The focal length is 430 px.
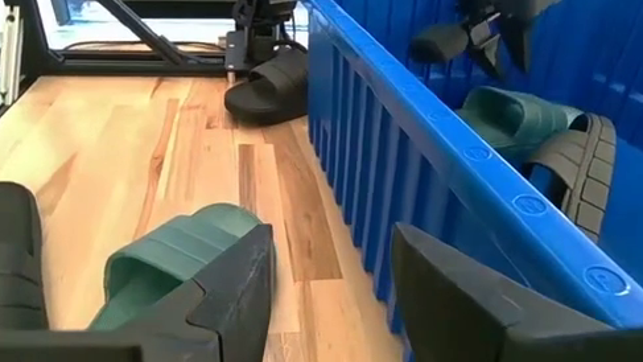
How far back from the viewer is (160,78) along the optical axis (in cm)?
70.2

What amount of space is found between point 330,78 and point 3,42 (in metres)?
0.527

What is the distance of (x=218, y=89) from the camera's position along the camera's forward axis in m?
0.685

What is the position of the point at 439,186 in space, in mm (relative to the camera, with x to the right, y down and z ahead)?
(61, 3, 227)

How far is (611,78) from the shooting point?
1.922 ft

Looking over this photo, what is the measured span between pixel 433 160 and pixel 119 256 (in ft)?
0.739

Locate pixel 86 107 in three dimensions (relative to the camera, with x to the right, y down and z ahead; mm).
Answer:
(-342, -106, 597)

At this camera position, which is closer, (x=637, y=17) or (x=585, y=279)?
(x=585, y=279)

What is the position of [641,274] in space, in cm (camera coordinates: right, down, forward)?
(28.2, 8.2, 39.8)

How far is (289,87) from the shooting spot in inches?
23.54

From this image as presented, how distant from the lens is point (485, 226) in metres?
0.154

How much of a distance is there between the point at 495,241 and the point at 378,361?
0.684ft

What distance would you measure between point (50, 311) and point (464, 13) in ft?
1.681

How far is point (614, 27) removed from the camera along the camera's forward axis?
1.885 feet

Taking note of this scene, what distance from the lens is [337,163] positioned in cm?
43.2

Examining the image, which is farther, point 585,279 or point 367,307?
point 367,307

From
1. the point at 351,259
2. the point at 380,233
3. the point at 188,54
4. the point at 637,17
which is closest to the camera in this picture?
the point at 380,233

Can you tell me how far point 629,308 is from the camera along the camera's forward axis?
0.111 meters

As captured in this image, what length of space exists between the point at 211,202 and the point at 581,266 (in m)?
0.380

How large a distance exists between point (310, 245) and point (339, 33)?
20.4 cm

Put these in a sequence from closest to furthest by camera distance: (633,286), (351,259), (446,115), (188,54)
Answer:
(633,286), (446,115), (351,259), (188,54)

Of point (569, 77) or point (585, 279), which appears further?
point (569, 77)

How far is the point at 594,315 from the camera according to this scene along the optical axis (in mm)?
113
